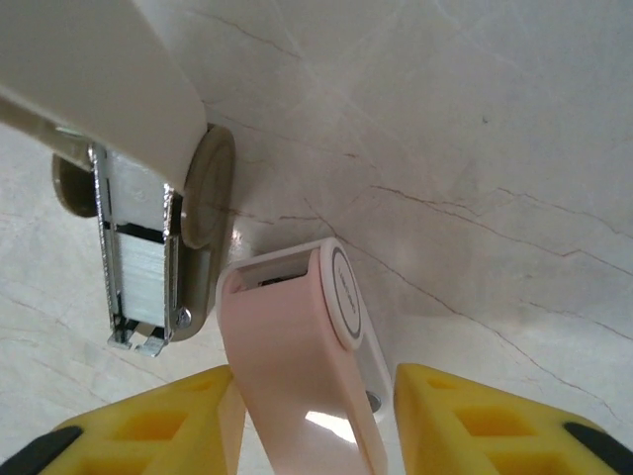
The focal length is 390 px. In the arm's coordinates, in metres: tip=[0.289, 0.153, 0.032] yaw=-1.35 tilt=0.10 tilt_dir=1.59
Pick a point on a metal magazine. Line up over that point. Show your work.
Metal magazine: pixel (138, 256)
Where the gripper would land: (318, 385)
Offset right in the picture ≈ -0.039 m
Offset up in the picture ≈ 0.031 m
Picture right, in the arm's axes = (cos(yaw), sin(yaw)) = (cos(-1.35), sin(-1.35)) = (0.219, -0.976)
Picture up, in the arm's axes = (-sin(yaw), cos(yaw)) = (0.976, 0.219)
Move = offset right × picture right + offset up × picture up = -0.039 × (0.219, -0.976) + 0.031 × (0.976, 0.219) = (0.022, 0.045) m
Goal = tip + move = (0.289, 0.153) + (0.022, 0.045) = (0.311, 0.198) m
Length of the move = √(0.022² + 0.045²) = 0.050 m
Already lined up (within 0.02 m)? 0.050 ≥ 0.02, so no
